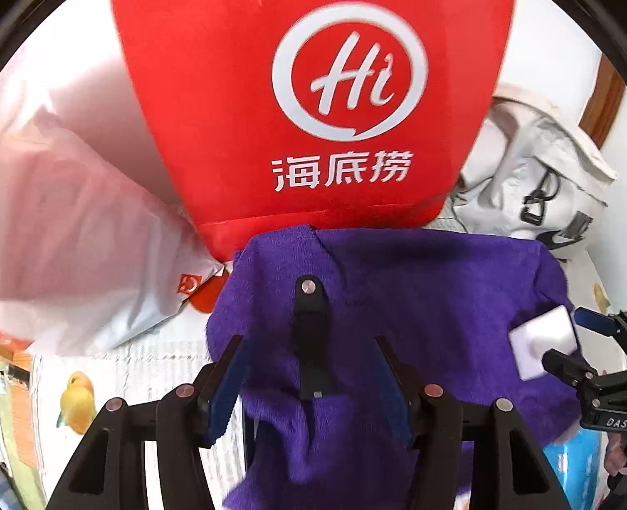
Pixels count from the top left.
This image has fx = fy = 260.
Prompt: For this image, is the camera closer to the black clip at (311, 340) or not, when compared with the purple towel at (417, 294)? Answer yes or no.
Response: yes

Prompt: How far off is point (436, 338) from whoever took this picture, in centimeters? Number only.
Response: 18.4

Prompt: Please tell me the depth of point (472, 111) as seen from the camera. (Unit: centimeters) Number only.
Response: 13.5

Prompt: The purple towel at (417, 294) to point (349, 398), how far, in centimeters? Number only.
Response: 10.4

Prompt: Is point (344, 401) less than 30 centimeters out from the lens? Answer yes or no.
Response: yes

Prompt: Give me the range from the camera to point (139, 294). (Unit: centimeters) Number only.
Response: 15.0

